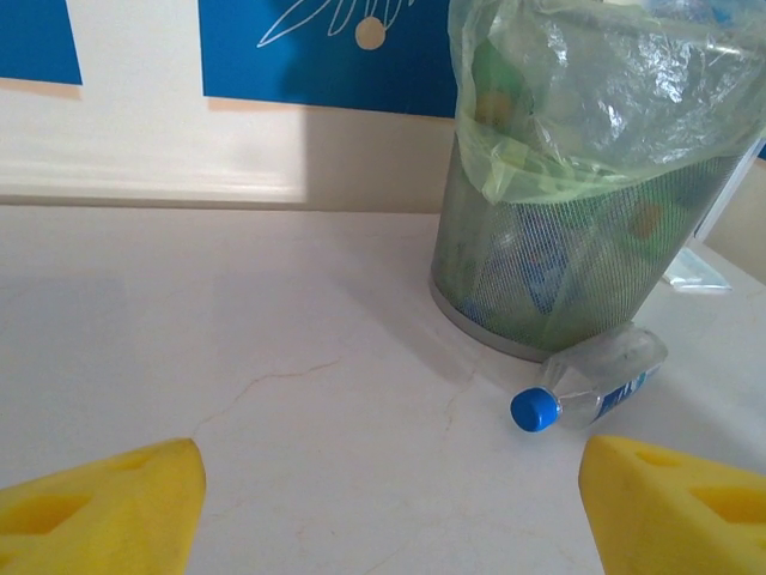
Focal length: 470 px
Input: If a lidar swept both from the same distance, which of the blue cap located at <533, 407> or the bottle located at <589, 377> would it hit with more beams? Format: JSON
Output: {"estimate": "the bottle"}
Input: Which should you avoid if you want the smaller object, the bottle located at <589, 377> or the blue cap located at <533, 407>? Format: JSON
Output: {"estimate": "the bottle"}
